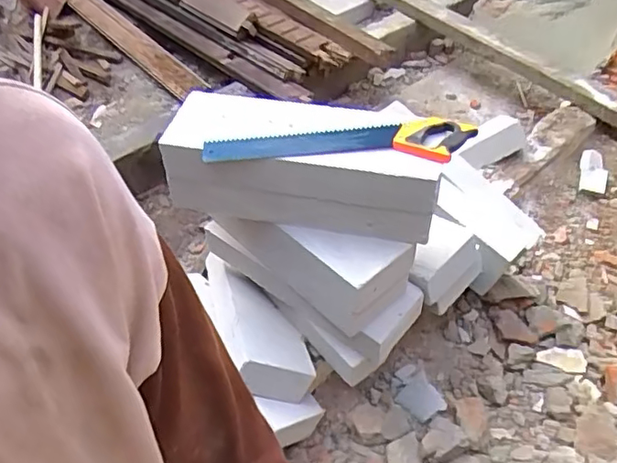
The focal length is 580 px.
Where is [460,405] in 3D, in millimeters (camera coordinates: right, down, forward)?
(467, 534, 1775)

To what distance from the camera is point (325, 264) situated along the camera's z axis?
132.6 cm

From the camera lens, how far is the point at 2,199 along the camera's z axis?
20.8 cm

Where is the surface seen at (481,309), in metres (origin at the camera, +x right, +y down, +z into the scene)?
(0.601, 0.272, 2.018)

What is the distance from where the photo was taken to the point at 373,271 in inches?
51.46

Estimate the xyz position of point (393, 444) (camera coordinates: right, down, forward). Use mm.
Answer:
(243, 612, 1666)

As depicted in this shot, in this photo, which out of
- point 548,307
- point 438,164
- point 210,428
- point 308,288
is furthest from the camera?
point 548,307

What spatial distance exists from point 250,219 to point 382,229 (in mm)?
343

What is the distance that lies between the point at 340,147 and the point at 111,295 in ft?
3.502

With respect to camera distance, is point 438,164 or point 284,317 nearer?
point 438,164

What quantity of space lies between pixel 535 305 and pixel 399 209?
101.4 centimetres

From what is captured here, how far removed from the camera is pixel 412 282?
1.534m

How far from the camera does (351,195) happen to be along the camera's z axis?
1.300m

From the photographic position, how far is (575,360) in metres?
1.898

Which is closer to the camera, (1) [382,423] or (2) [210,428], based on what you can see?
(2) [210,428]

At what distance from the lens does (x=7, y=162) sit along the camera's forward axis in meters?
0.212

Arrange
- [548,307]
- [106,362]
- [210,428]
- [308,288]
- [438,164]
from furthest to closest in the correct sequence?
[548,307] → [308,288] → [438,164] → [210,428] → [106,362]

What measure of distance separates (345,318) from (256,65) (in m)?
1.651

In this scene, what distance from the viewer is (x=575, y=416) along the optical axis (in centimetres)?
174.5

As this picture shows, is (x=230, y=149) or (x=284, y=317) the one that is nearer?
(x=230, y=149)

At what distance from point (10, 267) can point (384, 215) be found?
44.68 inches

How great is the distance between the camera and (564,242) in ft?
7.314

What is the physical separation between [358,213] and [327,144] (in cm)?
17.3
